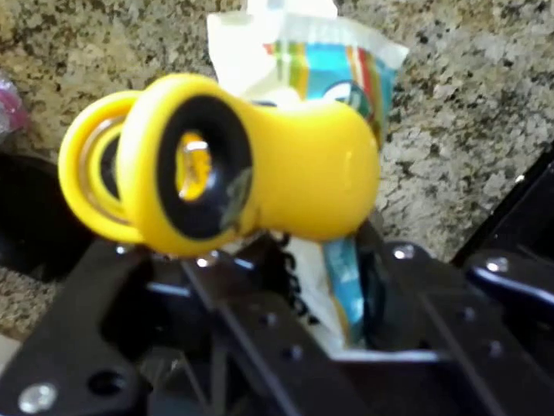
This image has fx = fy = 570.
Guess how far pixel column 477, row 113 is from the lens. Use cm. approx. 50.1 cm
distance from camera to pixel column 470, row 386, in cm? approx. 9.3 cm
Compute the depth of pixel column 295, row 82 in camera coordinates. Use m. approx. 0.135 m
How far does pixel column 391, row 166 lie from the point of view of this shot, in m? approx. 0.538 m
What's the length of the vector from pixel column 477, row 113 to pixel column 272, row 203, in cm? approx. 43.0 cm
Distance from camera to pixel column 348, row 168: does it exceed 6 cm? yes
